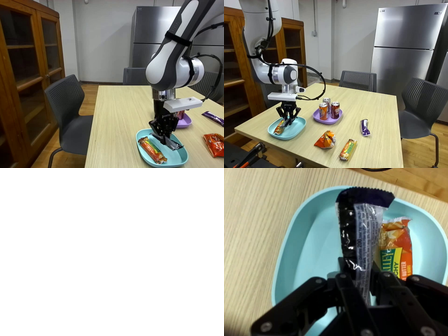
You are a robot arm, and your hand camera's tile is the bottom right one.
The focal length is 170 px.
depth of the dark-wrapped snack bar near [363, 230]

~0.144 meters

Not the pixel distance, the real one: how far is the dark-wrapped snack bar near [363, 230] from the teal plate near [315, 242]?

~0.088 meters

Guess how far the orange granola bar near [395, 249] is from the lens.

~0.196 meters

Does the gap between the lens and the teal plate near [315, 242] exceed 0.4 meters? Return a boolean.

False

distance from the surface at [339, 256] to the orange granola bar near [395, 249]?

~0.068 meters

